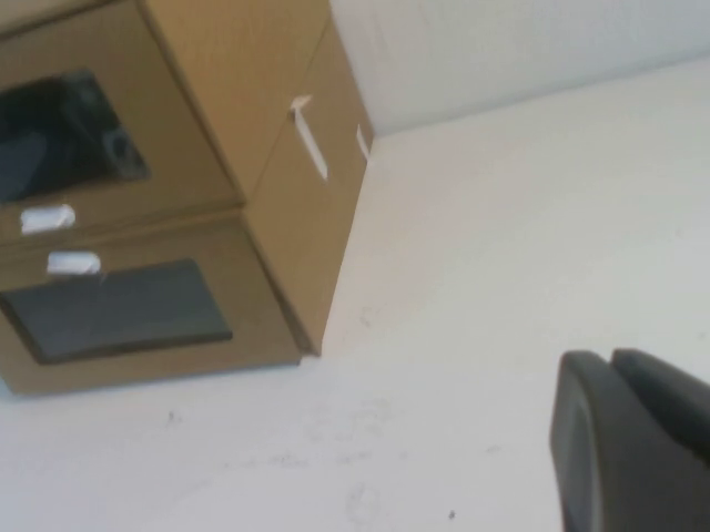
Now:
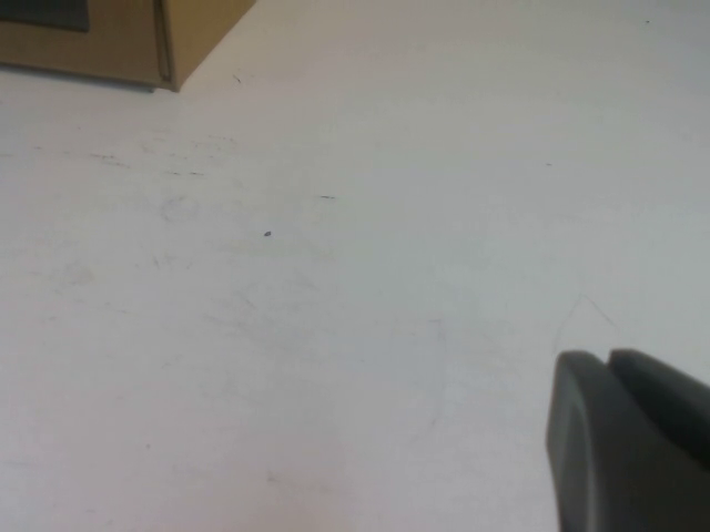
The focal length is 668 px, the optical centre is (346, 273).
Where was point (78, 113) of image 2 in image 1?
[246, 412]
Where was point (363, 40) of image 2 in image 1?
[461, 225]
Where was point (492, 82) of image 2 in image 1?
[603, 234]
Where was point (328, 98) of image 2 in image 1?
[452, 313]
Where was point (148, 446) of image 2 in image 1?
out of view
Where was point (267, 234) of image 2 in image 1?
[451, 515]
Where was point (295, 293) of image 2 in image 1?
out of view
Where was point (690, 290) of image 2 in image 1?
out of view
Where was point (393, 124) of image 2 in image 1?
[523, 326]
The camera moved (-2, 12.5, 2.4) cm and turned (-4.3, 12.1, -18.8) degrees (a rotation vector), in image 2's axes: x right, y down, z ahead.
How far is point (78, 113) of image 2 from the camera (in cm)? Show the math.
In image 1: (246, 412)
Lens distortion: small
Without the rotation = (246, 412) rotated by (4.3, -12.1, 18.8) degrees = (65, 303)
Parallax in y = 303 - 113 = 190 px
Pixels from centre = 303 - 273 = 30 px
Depth = (focal length * move down - pixels from centre * move ahead) / parallax = (668 * 12.5 - 30 * 2.4) / 190 = (8350 - 72) / 190 = 8278 / 190 = 43.6 cm
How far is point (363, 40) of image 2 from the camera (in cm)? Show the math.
In image 1: (461, 225)
Lens distortion: small
Without the rotation = (461, 225) rotated by (4.3, -12.1, 18.8) degrees = (339, 193)
Parallax in y = 193 - 40 = 153 px
Pixels from centre = 193 - 273 = -80 px
Depth = (focal length * move down - pixels from centre * move ahead) / parallax = (668 * 12.5 - (-80) * 2.4) / 153 = (8350 - (-192)) / 153 = 8542 / 153 = 55.8 cm
